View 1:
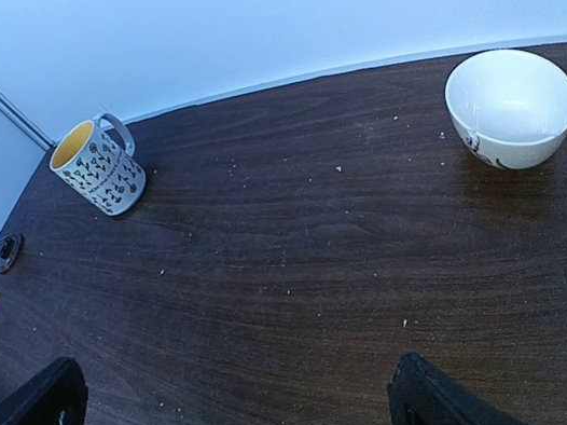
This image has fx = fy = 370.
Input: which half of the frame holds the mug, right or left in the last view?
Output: left
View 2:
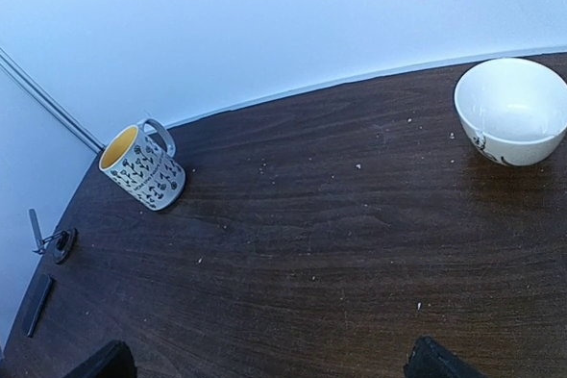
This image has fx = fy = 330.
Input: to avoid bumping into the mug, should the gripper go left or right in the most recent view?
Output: right
